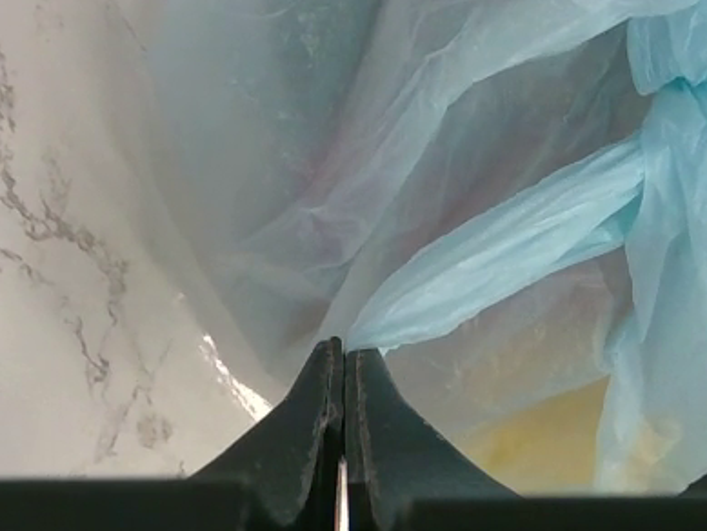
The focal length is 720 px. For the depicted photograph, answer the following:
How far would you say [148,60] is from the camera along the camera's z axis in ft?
0.928

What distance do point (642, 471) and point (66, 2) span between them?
25.8 centimetres

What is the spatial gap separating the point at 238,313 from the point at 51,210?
8.0cm

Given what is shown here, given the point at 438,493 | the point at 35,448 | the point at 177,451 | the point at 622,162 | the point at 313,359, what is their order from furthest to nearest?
1. the point at 177,451
2. the point at 35,448
3. the point at 622,162
4. the point at 313,359
5. the point at 438,493

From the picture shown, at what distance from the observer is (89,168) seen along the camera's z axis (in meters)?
0.269

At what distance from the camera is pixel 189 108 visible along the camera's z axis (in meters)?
0.281

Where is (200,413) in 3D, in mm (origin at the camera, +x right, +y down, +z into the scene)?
(-60, 58, 278)

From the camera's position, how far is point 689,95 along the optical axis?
0.547ft

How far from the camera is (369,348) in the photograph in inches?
5.56

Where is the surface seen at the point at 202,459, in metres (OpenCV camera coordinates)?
(-0.059, 0.075, 0.276)

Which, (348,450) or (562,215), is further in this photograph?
(562,215)

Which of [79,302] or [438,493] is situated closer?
[438,493]

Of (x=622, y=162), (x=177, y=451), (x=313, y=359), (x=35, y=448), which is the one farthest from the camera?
(x=177, y=451)

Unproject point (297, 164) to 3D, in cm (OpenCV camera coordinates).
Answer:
(-2.2, -3.9, 27.6)

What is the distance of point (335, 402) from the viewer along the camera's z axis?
111 mm

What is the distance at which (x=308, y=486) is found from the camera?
0.078m

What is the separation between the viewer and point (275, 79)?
27.9 cm

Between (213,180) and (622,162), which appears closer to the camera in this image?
(622,162)

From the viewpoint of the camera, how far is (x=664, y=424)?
0.186m

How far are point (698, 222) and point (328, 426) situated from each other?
0.108m

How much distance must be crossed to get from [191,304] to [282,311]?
0.037 meters

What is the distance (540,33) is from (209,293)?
0.168 m

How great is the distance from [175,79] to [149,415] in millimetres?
131
